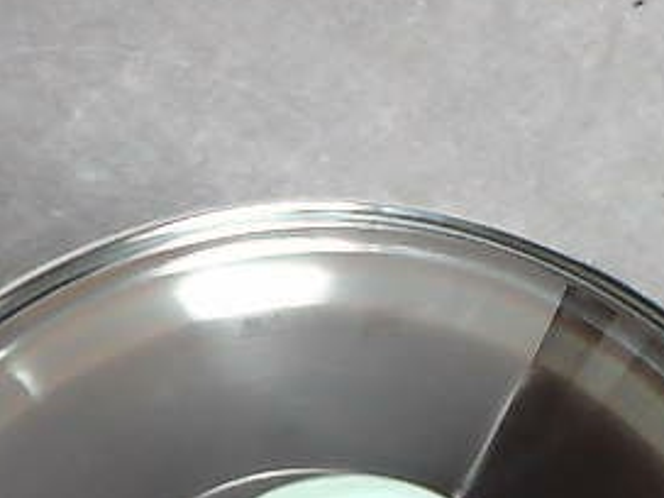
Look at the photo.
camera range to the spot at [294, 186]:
370 millimeters.
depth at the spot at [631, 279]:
359 millimeters.
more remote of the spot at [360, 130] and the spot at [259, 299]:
The spot at [360, 130].
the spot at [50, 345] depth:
172 millimeters.
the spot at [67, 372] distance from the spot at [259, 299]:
32 millimeters.
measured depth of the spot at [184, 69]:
395 millimeters.
